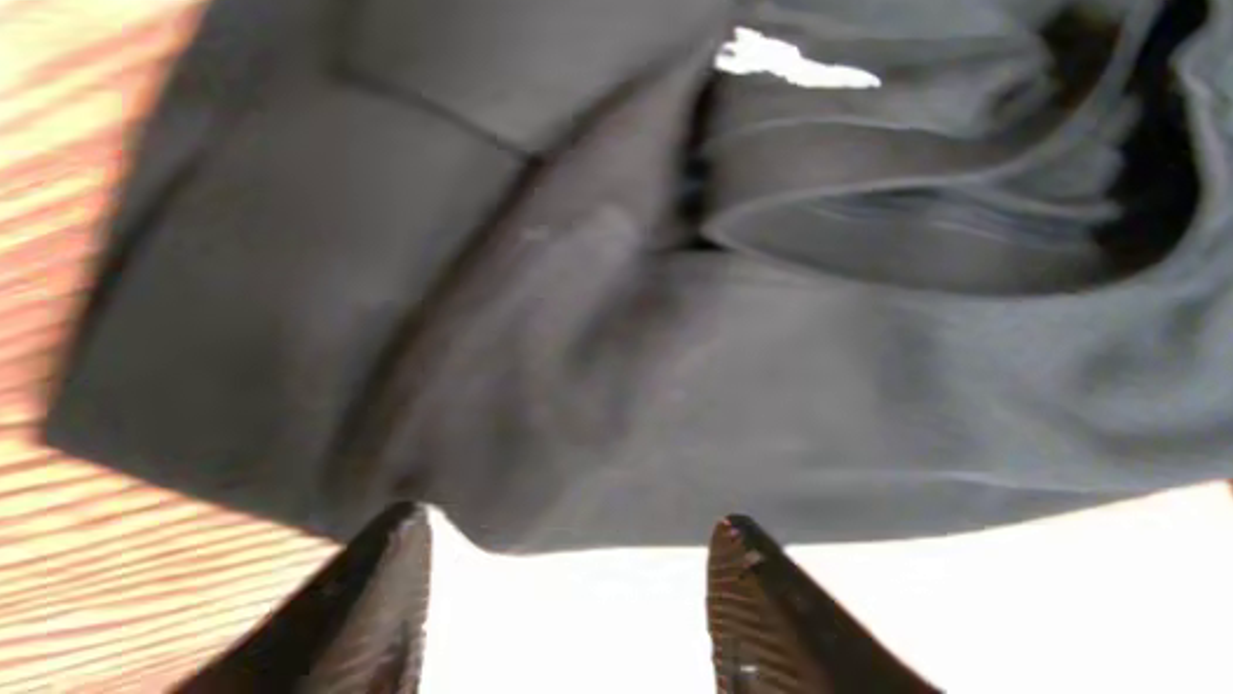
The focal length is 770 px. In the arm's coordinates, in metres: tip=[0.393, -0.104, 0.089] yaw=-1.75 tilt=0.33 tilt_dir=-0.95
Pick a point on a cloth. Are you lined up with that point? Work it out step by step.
Cloth: at (678, 209)
Going straight down, the gripper lands at: (478, 328)
Gap right in the image ≈ 0.050 m
Gap up in the image ≈ 0.028 m
Image right, in the arm's axes = (cos(yaw), sin(yaw)) = (cos(-1.75), sin(-1.75)) = (-0.178, -0.984)
Image up, in the arm's axes = (-sin(yaw), cos(yaw)) = (0.984, -0.178)
Move = gap right · image right + gap up · image up = 0.050 · (-0.178, -0.984) + 0.028 · (0.984, -0.178) = (0.019, -0.054) m
New position = tip + move = (0.393, -0.104) + (0.019, -0.054) = (0.412, -0.158) m
Length of the move = √(0.019² + (-0.054)²) = 0.057 m
Lined up (within 0.02 m)? 0.057 ≥ 0.02, so no
